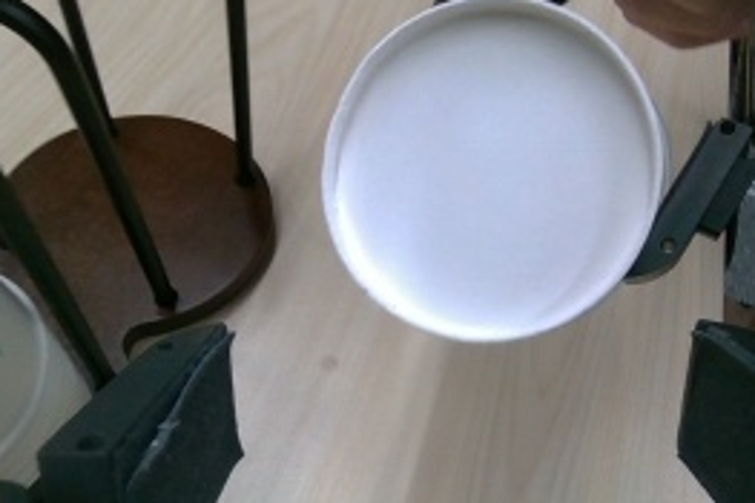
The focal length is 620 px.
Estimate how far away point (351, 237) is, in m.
0.105
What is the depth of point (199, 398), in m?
0.083
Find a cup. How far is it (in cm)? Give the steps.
Pixel: (498, 153)
Endpoints: (416, 322), (570, 14)
Apparent size = √((570 − 416)² + (322 − 14)²) = 344 px
Actual size ≈ 5.1 cm
Depth = focal length × actual size ÷ apparent size = 620 × 5.1 ÷ 344 = 9.2 cm
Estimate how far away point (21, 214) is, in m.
0.135
